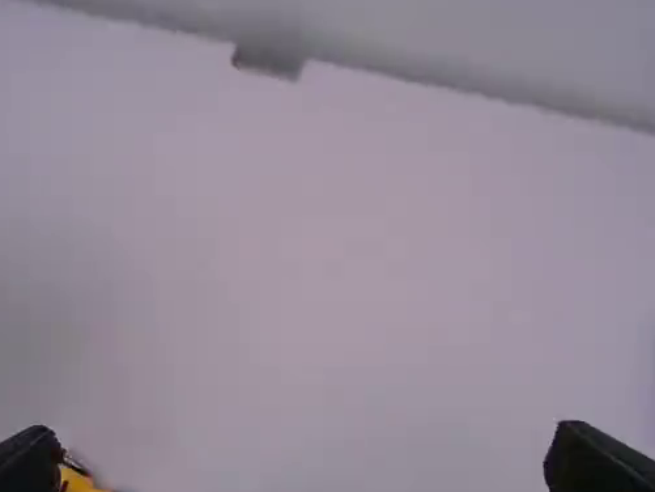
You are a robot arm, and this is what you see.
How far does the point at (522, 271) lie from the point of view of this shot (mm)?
I'd estimate 390 millimeters.

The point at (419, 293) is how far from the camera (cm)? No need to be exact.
It's roughly 37 centimeters from the lens.

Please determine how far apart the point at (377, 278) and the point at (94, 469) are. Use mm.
They're about 223 millimeters apart.

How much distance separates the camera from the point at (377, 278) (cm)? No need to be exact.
About 38 centimeters from the camera.

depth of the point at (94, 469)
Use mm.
297 millimeters.

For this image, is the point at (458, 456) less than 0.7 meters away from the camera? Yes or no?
Yes.

